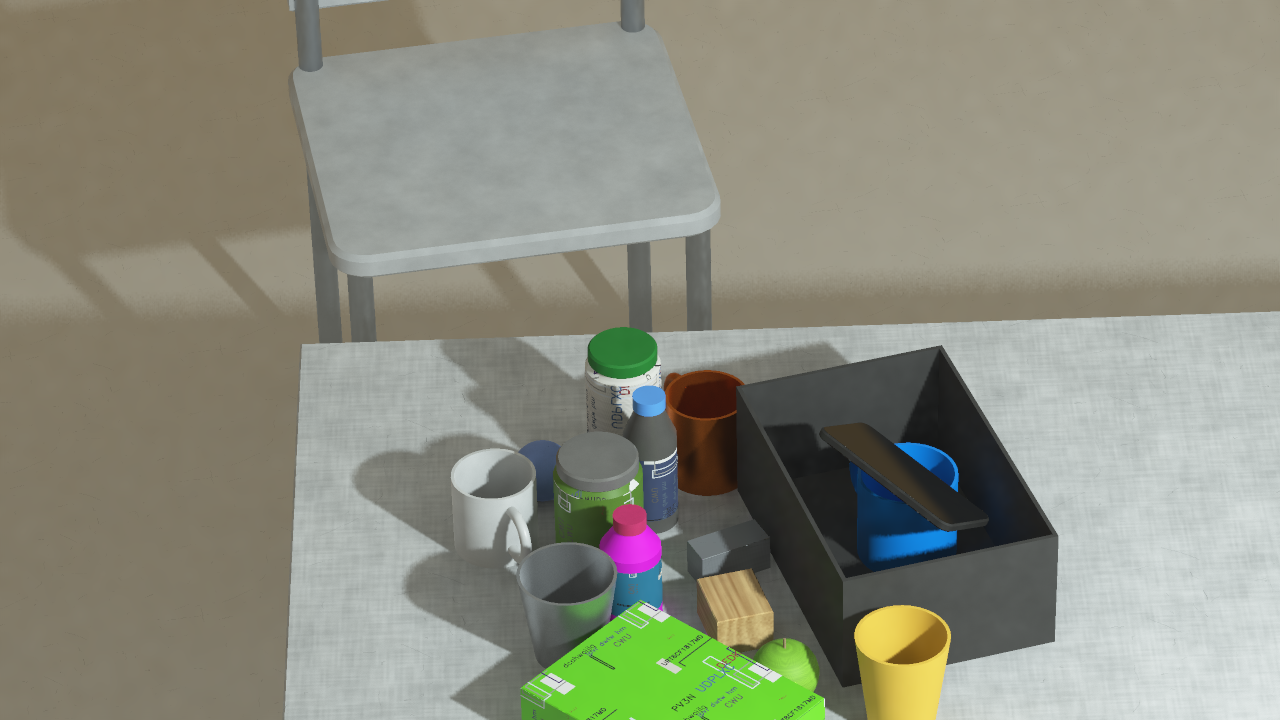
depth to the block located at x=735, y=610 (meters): 4.37
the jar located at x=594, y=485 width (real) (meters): 0.08
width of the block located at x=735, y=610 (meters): 0.06
